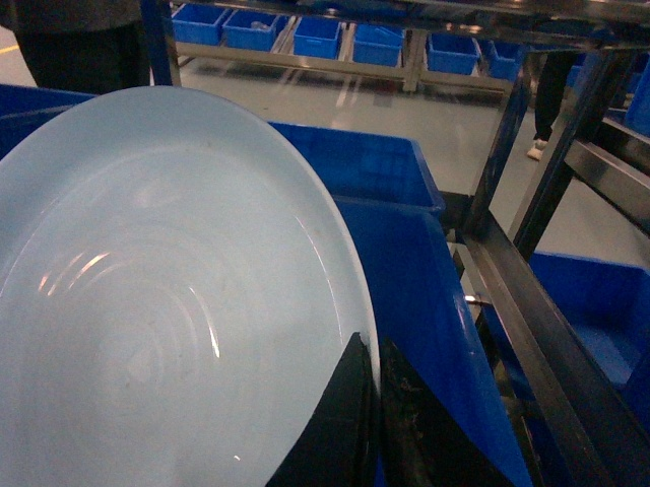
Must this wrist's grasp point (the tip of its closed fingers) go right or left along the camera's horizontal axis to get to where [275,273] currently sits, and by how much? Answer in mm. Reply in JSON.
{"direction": "left", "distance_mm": 25}

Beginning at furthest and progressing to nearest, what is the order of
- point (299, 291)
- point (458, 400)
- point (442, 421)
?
point (458, 400)
point (299, 291)
point (442, 421)

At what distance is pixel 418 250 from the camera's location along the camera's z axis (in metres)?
0.401

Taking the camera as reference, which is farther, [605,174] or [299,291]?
[605,174]

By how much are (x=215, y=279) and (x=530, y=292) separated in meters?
0.612

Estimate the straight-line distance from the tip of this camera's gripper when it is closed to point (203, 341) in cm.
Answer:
5.2

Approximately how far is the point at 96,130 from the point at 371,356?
4.61 inches

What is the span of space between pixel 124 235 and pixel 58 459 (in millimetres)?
72

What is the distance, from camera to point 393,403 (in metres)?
0.076

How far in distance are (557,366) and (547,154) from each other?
0.426 metres

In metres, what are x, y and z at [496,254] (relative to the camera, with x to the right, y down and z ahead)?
(0.319, 0.004, 0.780)

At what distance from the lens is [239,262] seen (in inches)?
4.85

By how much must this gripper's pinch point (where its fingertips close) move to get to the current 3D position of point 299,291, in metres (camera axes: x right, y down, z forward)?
(-0.017, -0.012, 0.012)

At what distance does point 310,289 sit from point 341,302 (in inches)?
0.70

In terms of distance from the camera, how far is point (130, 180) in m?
0.139

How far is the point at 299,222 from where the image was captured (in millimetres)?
113

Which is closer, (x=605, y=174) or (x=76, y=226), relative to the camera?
(x=76, y=226)

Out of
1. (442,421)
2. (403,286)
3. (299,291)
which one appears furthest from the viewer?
(403,286)

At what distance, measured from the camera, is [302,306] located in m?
0.112

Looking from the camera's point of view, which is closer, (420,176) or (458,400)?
(458,400)

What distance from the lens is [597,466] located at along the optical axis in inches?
16.20

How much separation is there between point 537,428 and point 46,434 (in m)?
0.502

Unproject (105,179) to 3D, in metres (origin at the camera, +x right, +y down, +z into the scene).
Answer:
(-0.078, -0.025, 0.141)

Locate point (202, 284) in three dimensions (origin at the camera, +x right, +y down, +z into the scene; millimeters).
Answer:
(-39, 10, 127)

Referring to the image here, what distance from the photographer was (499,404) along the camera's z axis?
21.0 cm

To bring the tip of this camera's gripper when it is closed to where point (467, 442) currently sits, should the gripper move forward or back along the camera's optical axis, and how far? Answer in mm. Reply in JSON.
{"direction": "back", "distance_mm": 35}

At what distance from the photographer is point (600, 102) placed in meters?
0.684
